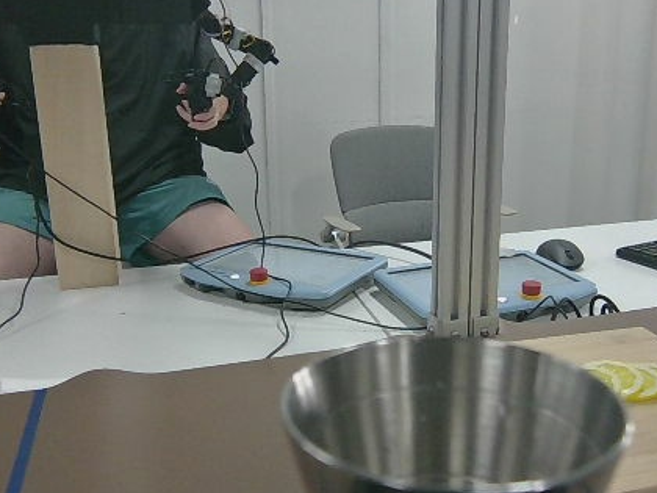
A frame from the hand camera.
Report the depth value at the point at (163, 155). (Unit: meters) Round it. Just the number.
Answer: 1.59
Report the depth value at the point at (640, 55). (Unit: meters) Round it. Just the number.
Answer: 2.58
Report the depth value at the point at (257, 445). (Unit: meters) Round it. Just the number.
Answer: 0.56
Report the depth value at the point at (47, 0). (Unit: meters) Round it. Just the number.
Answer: 1.13
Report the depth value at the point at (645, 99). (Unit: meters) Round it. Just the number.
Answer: 2.63
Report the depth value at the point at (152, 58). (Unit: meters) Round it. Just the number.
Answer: 1.57
